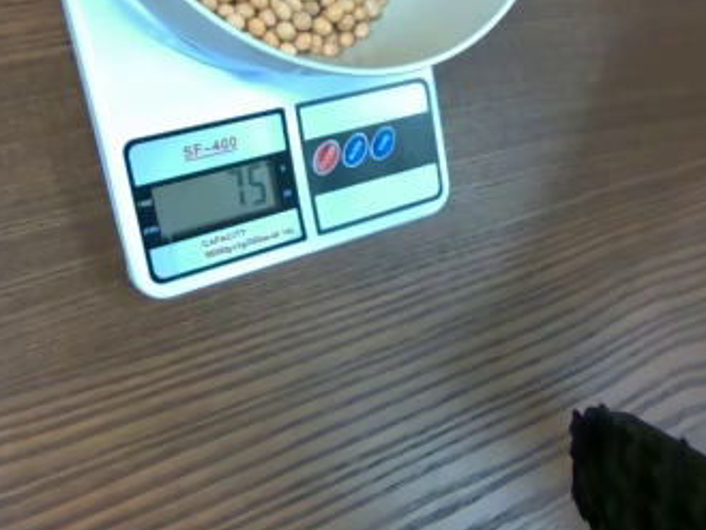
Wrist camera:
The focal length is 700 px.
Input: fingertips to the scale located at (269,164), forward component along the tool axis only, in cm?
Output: Approx. 18.5 centimetres.
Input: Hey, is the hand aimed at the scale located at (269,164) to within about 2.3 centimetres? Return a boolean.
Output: False
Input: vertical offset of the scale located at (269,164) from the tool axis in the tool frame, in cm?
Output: Down: 4.0 centimetres.
